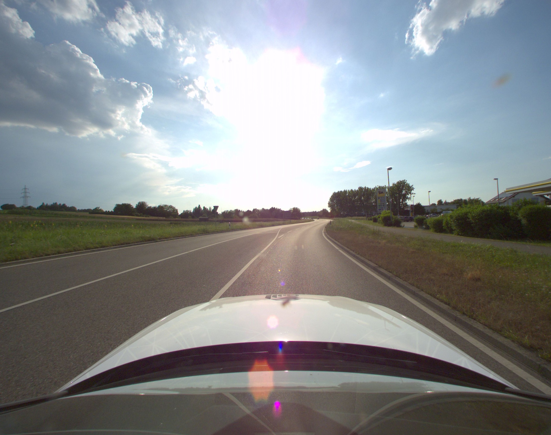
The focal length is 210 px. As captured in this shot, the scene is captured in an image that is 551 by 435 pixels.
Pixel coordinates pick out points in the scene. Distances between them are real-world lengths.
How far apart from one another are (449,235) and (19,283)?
19275mm

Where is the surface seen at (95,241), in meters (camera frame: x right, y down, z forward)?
(-9.25, 1.27, 10.41)

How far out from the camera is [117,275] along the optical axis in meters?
5.47

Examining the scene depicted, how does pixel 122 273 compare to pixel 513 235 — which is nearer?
pixel 122 273

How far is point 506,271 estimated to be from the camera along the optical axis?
4.37 metres

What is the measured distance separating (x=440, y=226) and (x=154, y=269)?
780 inches

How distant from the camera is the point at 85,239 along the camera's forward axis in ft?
33.5

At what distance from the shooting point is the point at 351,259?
756 centimetres

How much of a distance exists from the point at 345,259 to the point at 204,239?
11520 millimetres

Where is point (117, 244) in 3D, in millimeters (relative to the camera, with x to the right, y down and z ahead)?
(-8619, 1471, 10984)

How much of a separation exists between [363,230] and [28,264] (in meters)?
18.7

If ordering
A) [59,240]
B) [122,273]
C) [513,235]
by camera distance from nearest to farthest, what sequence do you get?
[122,273] < [59,240] < [513,235]

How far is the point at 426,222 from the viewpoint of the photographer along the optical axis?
19632 millimetres

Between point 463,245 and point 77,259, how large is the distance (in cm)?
1523

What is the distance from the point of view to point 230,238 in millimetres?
15999

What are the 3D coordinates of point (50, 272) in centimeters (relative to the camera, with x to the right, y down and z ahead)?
(-643, 157, 578)

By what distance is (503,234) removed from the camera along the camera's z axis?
10.7 metres

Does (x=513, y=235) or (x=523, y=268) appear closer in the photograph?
(x=523, y=268)

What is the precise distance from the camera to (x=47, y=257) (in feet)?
25.2

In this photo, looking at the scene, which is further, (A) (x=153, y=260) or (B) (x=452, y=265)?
(A) (x=153, y=260)

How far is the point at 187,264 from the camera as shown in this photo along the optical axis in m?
6.97

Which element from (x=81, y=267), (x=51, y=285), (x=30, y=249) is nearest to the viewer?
(x=51, y=285)

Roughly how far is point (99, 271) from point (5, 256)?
335 centimetres
